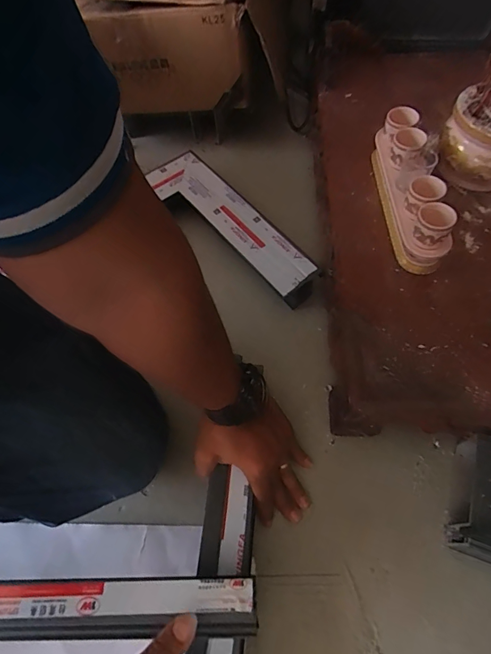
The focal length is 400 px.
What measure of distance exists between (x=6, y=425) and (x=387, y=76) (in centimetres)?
76.6

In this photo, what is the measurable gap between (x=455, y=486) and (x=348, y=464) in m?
0.127

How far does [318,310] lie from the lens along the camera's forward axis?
24.15 inches

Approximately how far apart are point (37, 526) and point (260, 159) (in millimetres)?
707

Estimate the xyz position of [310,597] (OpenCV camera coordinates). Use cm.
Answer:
(7.1, 29.5, 44.3)

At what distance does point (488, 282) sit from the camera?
1.629 feet

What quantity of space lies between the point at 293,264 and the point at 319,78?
17.56 inches

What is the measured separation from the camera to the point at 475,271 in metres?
0.506

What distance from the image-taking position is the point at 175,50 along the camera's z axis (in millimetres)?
650

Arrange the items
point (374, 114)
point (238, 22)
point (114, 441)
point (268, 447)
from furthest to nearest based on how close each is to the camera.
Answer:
point (374, 114) → point (238, 22) → point (268, 447) → point (114, 441)

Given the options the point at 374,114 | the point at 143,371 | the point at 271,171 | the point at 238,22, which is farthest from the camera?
the point at 271,171

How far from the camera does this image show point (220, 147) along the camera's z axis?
0.828m

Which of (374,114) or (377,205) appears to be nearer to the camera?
(377,205)

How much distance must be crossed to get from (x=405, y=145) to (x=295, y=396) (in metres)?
0.363

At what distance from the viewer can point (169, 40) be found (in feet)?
2.094

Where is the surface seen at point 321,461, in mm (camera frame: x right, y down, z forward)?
(97, 172, 518)

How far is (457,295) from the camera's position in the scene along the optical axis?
485 mm

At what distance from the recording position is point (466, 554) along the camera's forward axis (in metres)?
0.459

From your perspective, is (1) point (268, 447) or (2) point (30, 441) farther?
(1) point (268, 447)

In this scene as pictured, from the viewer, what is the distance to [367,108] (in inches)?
27.17

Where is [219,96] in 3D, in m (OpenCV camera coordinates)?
(-0.045, -0.408, 0.707)

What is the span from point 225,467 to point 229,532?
6.4 centimetres

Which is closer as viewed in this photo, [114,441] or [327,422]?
[114,441]
